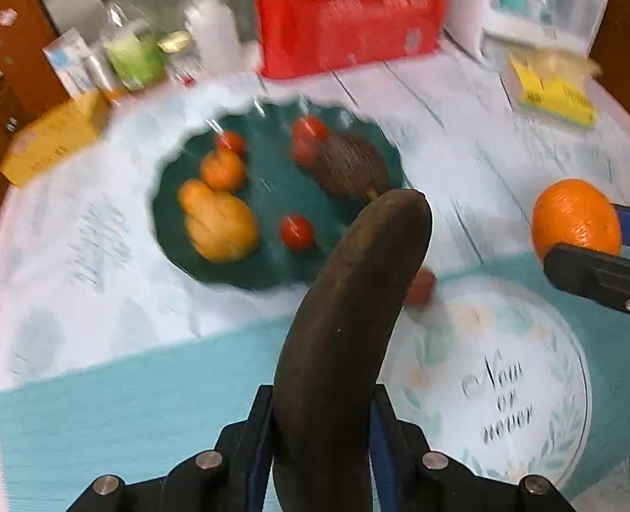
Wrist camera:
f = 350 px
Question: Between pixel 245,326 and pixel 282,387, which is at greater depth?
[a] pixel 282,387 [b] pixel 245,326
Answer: b

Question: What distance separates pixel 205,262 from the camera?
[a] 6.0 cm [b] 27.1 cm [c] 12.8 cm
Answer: b

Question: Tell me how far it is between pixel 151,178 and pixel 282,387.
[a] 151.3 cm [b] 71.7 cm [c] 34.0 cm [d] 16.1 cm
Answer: c

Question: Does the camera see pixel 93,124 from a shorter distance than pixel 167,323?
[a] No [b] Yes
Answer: a

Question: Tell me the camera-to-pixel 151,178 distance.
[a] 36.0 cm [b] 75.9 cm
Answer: a

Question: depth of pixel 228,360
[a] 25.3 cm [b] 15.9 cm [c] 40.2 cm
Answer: a

